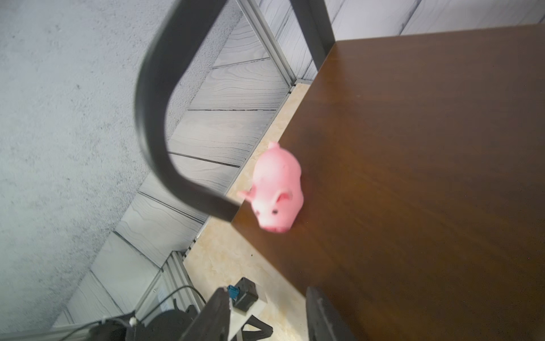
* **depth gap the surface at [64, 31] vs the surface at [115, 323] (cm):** 10
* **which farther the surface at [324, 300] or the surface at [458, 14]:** surface at [458, 14]
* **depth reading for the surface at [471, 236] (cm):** 8
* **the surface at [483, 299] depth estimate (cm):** 7
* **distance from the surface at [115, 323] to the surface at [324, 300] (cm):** 29
